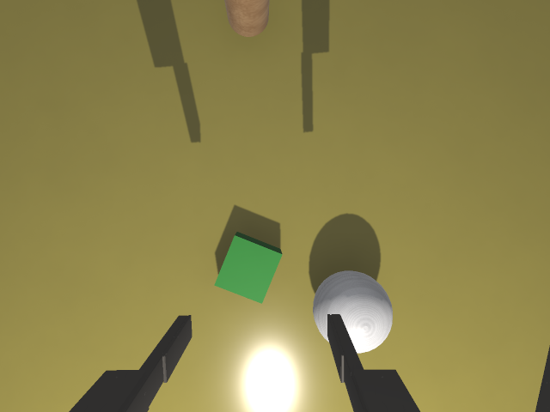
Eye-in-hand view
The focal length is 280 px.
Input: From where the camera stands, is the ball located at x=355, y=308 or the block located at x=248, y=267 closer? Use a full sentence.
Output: Between the ball located at x=355, y=308 and the block located at x=248, y=267, the one closer to the camera is the ball.
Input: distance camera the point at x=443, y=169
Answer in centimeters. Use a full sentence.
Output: The point at x=443, y=169 lies at roughly 27.7 cm from the camera.
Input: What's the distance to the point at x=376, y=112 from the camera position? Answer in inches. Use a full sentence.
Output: From the lens, the point at x=376, y=112 is about 10.7 in away.
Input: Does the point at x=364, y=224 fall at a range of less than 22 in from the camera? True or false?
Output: True.
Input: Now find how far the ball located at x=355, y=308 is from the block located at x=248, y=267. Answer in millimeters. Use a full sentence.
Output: The real-world distance between the block located at x=248, y=267 and the ball located at x=355, y=308 is approximately 94 mm.
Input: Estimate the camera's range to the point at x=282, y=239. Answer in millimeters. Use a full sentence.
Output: Looking through the camera, the point at x=282, y=239 is about 272 mm away.
